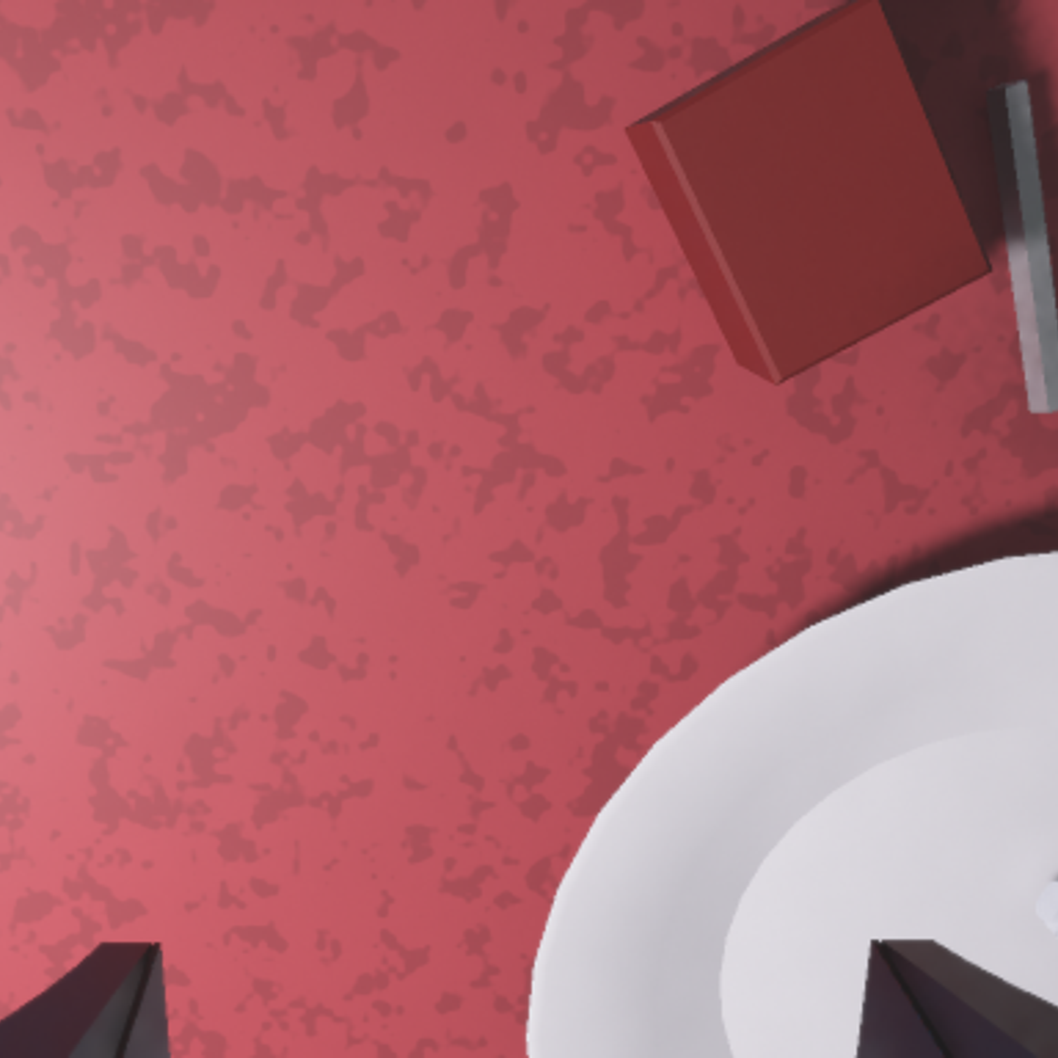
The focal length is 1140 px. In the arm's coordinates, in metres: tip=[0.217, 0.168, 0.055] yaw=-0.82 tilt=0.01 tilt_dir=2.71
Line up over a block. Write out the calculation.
Block: pixel (811, 194)
Spot straight below the gripper: (461, 568)
Error right in the picture ≈ 0.059 m
Error up in the picture ≈ 0.078 m
Picture right, in the arm's axes = (cos(yaw), sin(yaw)) = (cos(-0.82), sin(-0.82)) = (0.682, -0.731)
Picture up, in the arm's axes = (-sin(yaw), cos(yaw)) = (0.731, 0.682)
Move = error right * picture right + error up * picture up = 0.059 * (0.682, -0.731) + 0.078 * (0.731, 0.682) = (0.097, 0.010) m
Goal = tip + move = (0.217, 0.168) + (0.097, 0.010) = (0.314, 0.178) m
Distance to move = sqrt(0.097^2 + 0.010^2) = 0.098 m
Lined up before moving (within 0.02 m)? 0.098 >= 0.02, so no
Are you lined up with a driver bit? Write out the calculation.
Driver bit: pixel (1029, 246)
Spot straight below the gripper: (461, 568)
Error right in the picture ≈ 0.108 m
Error up in the picture ≈ 0.067 m
Picture right, in the arm's axes = (cos(yaw), sin(yaw)) = (cos(-0.82), sin(-0.82)) = (0.682, -0.731)
Picture up, in the arm's axes = (-sin(yaw), cos(yaw)) = (0.731, 0.682)
Move = error right * picture right + error up * picture up = 0.108 * (0.682, -0.731) + 0.067 * (0.731, 0.682) = (0.123, -0.033) m
Goal = tip + move = (0.217, 0.168) + (0.123, -0.033) = (0.340, 0.135) m
Distance to move = sqrt(0.123^2 + (-0.033)^2) = 0.127 m
Lined up (within 0.02 m)? 0.127 >= 0.02, so no
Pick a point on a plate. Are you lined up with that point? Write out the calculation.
Plate: pixel (844, 827)
Spot straight below the gripper: (461, 568)
Error right in the picture ≈ 0.087 m
Error up in the picture ≈ -0.062 m
Picture right, in the arm's axes = (cos(yaw), sin(yaw)) = (cos(-0.82), sin(-0.82)) = (0.682, -0.731)
Picture up, in the arm's axes = (-sin(yaw), cos(yaw)) = (0.731, 0.682)
Move = error right * picture right + error up * picture up = 0.087 * (0.682, -0.731) + (-0.062) * (0.731, 0.682) = (0.014, -0.106) m
Goal = tip + move = (0.217, 0.168) + (0.014, -0.106) = (0.231, 0.062) m
Distance to move = sqrt(0.014^2 + (-0.106)^2) = 0.107 m
Lined up (within 0.02 m)? 0.107 >= 0.02, so no
